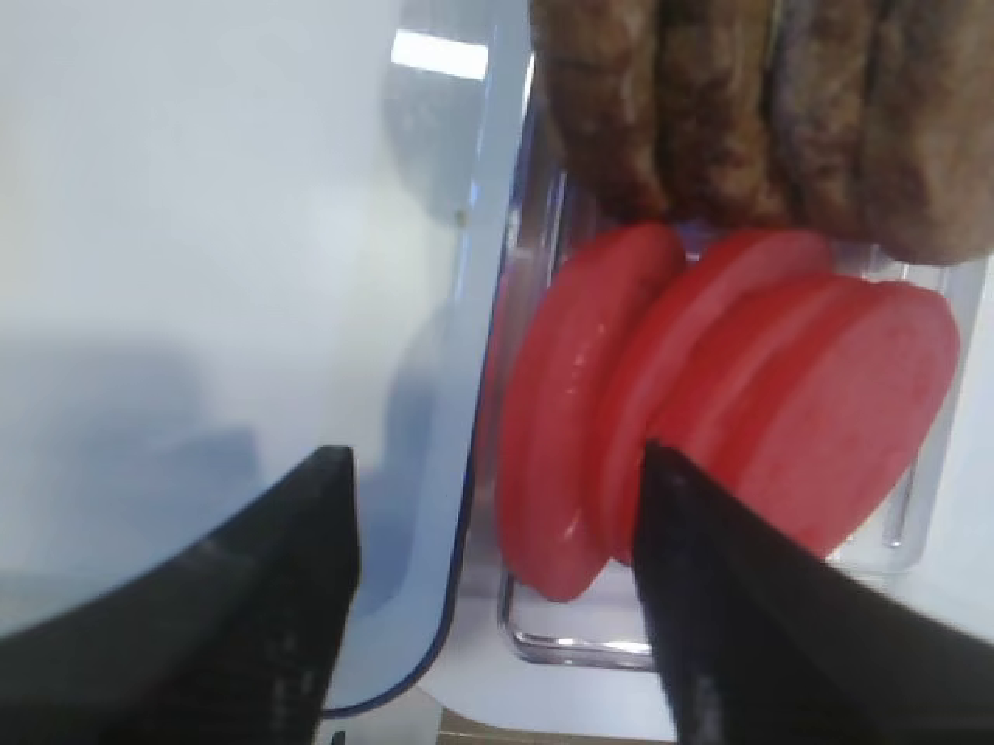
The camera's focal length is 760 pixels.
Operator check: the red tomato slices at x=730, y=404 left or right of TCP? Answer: right
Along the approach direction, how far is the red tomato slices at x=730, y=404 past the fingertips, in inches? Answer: 1.2 in
